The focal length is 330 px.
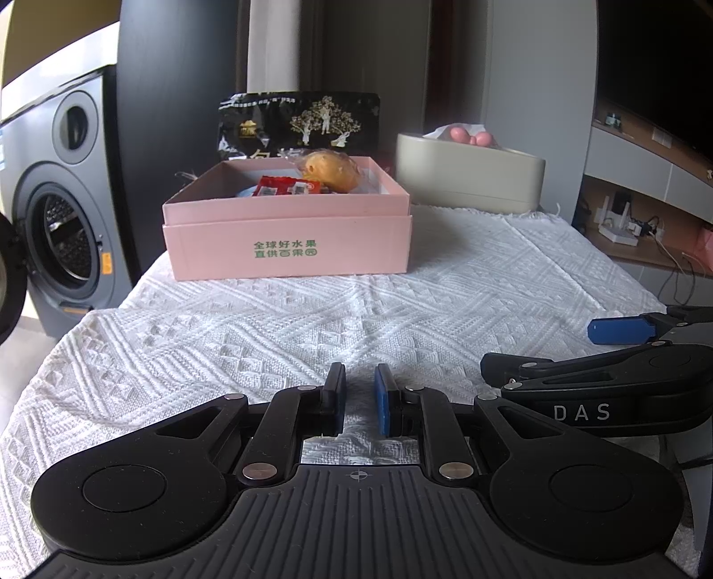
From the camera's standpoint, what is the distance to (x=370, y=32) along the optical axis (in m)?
0.686

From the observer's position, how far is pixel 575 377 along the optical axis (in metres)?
0.109

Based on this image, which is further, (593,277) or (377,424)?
(593,277)

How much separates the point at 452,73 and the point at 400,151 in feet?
3.104

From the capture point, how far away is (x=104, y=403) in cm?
13.2

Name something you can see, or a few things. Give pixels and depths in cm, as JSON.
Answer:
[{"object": "black snack bag", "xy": [299, 123], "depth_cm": 43.0}, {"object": "wrapped golden bun", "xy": [330, 172], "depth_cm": 32.7}, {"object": "open pink box", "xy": [285, 250], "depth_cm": 25.6}, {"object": "white patterned cloth", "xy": [357, 312], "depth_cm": 23.0}, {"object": "cream oval container", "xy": [468, 174], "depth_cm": 43.9}, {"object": "red snack packet", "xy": [285, 186], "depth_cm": 31.1}]

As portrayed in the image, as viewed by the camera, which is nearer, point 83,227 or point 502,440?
point 502,440

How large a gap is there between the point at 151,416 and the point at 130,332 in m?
0.081

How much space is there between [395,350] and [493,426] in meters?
0.112

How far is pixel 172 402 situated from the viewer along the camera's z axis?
5.58 inches

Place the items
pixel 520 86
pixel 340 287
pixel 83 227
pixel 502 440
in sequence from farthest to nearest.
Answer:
1. pixel 520 86
2. pixel 83 227
3. pixel 340 287
4. pixel 502 440

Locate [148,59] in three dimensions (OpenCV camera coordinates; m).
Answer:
(-0.438, -0.494, 0.462)

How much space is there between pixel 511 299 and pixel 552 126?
1.038 metres

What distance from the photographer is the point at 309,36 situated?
519mm

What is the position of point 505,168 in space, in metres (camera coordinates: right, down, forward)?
(0.217, -0.185, 0.431)

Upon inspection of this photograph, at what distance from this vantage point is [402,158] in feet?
1.504

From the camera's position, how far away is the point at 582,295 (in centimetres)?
26.7

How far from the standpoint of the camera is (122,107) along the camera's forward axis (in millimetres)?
527
